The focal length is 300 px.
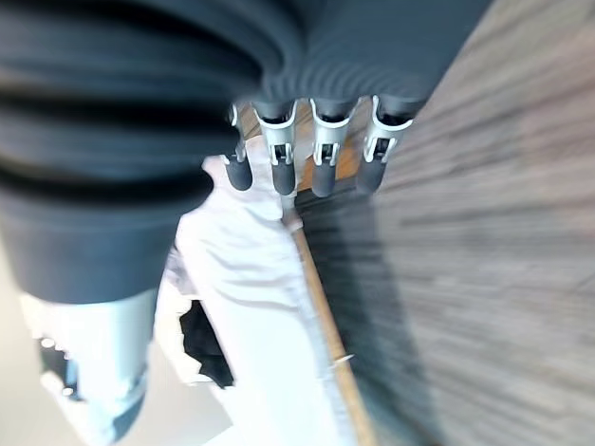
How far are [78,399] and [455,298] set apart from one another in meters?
0.86

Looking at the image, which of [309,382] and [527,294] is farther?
[309,382]

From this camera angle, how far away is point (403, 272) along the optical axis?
0.92 meters

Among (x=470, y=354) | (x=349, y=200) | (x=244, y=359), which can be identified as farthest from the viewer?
(x=349, y=200)

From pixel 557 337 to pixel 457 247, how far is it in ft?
0.86

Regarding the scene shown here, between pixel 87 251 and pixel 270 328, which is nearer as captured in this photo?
pixel 87 251

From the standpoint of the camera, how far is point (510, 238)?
0.66 meters

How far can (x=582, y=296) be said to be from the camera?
58.4 centimetres

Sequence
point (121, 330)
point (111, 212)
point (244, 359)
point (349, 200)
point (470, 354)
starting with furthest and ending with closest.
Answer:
1. point (349, 200)
2. point (470, 354)
3. point (244, 359)
4. point (121, 330)
5. point (111, 212)

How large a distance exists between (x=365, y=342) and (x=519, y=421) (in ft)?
1.71

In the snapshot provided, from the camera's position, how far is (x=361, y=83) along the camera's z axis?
81mm

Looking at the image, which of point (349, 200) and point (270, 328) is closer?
point (270, 328)

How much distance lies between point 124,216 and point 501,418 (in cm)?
107.9

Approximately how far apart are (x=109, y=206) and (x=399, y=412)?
1398mm

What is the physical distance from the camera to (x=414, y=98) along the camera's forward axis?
0.09 m

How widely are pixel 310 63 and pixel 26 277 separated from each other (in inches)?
3.65

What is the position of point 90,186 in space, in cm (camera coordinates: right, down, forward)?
(-4.6, -0.8, 6.4)

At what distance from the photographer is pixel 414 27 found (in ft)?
0.22

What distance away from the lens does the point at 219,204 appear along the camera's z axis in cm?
70.7

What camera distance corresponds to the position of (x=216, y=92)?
0.206ft

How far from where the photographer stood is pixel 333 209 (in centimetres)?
108.7

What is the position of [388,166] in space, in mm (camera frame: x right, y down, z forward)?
(249, -154, 845)

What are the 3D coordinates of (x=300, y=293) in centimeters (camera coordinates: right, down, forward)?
(0.7, 19.3, 80.8)
